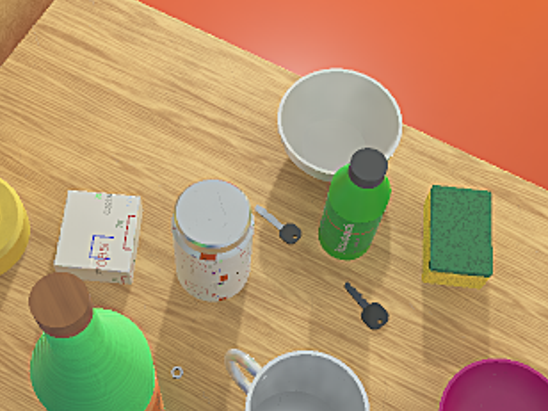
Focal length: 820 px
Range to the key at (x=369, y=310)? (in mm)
732 millimeters
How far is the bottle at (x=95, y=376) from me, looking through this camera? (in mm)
464 millimeters
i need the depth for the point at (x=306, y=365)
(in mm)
624 millimeters
